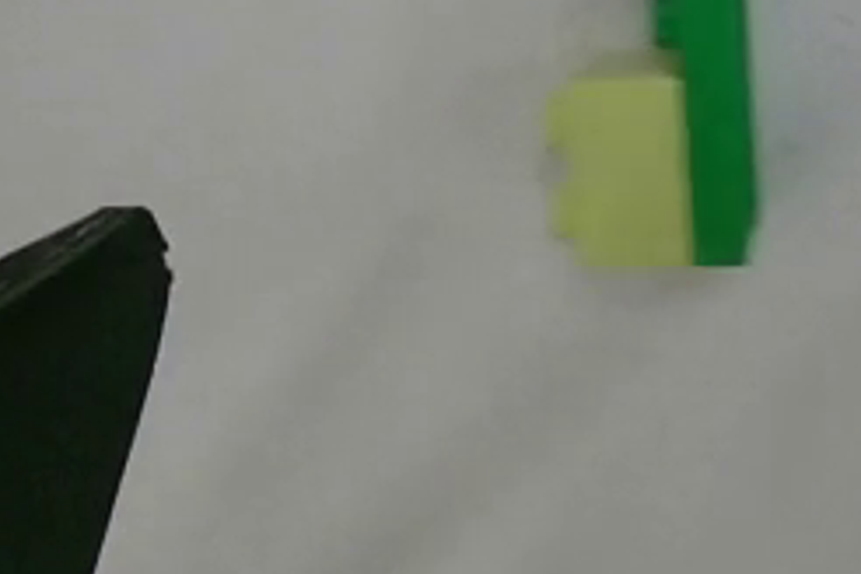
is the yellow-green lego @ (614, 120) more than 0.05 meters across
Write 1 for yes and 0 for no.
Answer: 0
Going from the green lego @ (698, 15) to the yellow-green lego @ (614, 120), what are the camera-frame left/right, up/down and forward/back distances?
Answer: Left: 0.013 meters, down: 0.017 meters, forward: 0.003 meters.
